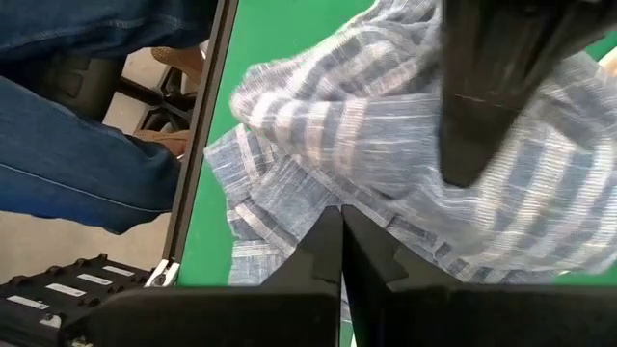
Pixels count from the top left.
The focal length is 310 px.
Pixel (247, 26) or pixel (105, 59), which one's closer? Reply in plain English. Pretty sure it's pixel (247, 26).
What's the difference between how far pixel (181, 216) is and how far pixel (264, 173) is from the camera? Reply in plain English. Looks like 116 mm.
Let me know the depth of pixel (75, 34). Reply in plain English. 475 mm.
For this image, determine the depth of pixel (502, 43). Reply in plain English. I'd say 107 mm.
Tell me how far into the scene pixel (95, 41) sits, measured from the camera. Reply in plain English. The camera is 499 mm from pixel (95, 41).
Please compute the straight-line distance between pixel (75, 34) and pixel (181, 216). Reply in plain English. That's roughly 392 mm.
